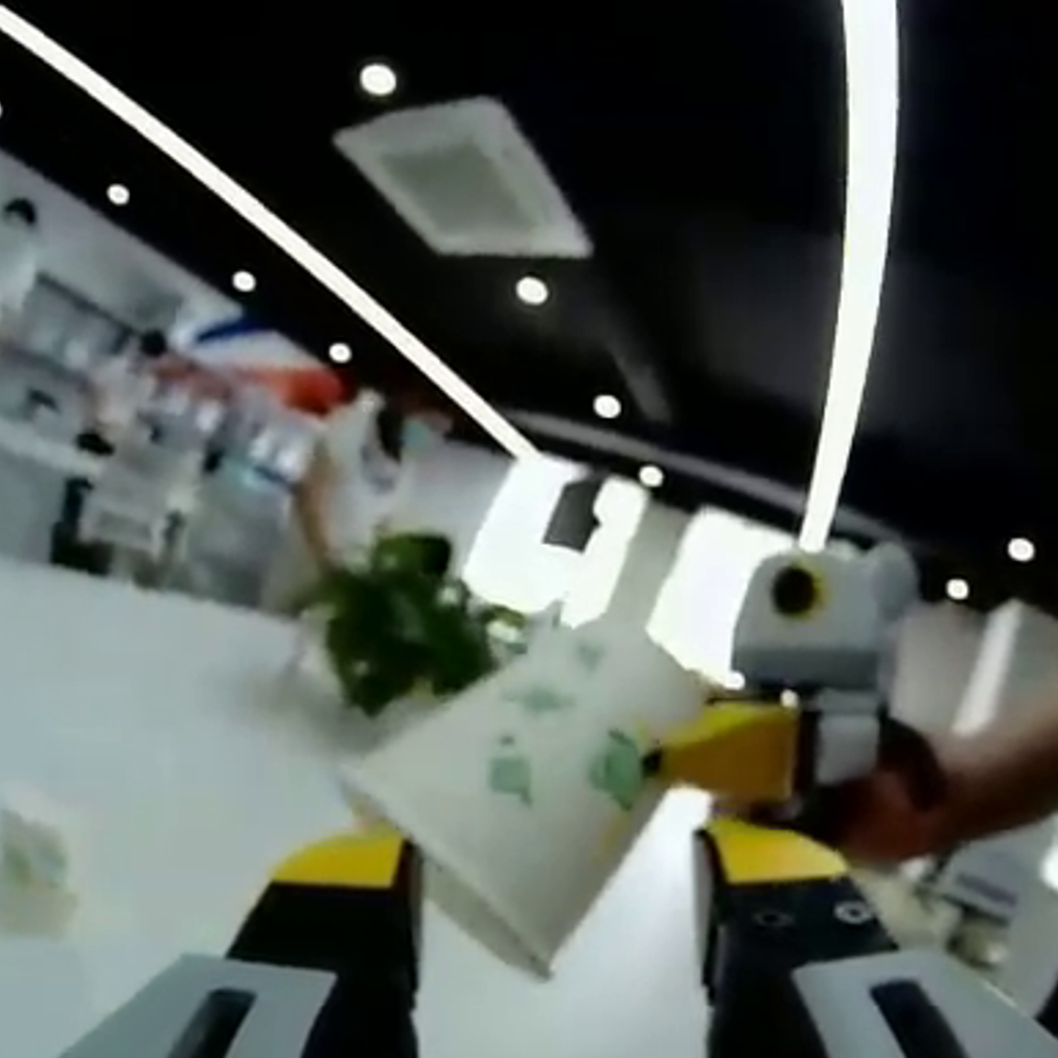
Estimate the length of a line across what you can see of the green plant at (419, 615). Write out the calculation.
Physical size ≈ 23.8 cm
Edges: (333, 669), (466, 586)
Size in pixels = √((466 - 333)² + (669 - 586)²) = 157 px
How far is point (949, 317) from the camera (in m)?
2.042
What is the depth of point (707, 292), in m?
2.802
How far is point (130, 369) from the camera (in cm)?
304.0
